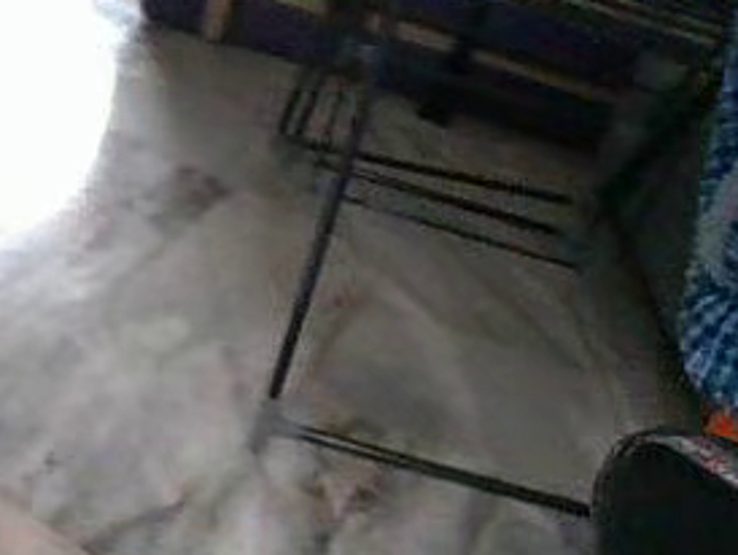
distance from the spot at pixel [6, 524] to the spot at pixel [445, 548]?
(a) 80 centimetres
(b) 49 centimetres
(b) 49 centimetres
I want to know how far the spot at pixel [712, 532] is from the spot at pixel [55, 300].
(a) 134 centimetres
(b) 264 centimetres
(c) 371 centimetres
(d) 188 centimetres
(a) 134 centimetres
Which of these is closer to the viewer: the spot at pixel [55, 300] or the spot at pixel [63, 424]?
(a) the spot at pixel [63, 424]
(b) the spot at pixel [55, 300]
(a) the spot at pixel [63, 424]
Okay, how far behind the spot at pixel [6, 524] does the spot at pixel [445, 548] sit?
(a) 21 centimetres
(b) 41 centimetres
(a) 21 centimetres
